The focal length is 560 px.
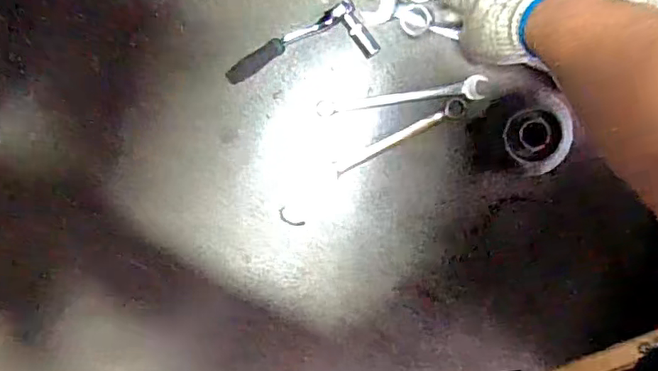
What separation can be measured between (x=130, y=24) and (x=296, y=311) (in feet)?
1.212

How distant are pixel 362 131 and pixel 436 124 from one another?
0.259ft

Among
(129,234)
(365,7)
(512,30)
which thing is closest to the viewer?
(512,30)

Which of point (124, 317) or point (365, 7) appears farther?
point (124, 317)

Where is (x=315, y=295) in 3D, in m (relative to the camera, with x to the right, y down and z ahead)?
(-0.015, 0.124, 0.635)

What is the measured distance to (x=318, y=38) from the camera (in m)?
0.597

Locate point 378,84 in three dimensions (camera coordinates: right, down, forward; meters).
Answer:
(0.053, -0.107, 0.602)

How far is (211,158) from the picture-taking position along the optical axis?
634mm

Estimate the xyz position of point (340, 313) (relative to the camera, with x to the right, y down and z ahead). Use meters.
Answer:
(0.013, 0.145, 0.640)

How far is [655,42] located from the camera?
0.295m

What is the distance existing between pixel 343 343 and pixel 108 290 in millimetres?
296

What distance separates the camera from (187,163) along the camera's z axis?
63.8cm

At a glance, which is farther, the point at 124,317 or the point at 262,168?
the point at 124,317

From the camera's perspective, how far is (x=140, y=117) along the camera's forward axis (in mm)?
634

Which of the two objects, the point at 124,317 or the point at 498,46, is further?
the point at 124,317

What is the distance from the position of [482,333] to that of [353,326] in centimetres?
14.1

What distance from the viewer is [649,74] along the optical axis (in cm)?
29.2

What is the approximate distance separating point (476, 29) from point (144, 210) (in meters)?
0.414

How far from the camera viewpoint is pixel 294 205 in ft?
2.049

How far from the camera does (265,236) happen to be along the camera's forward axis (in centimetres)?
63.0

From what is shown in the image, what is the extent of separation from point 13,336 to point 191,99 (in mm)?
372

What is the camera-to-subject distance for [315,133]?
0.614m

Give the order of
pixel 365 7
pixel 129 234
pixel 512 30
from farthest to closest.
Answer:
1. pixel 129 234
2. pixel 365 7
3. pixel 512 30
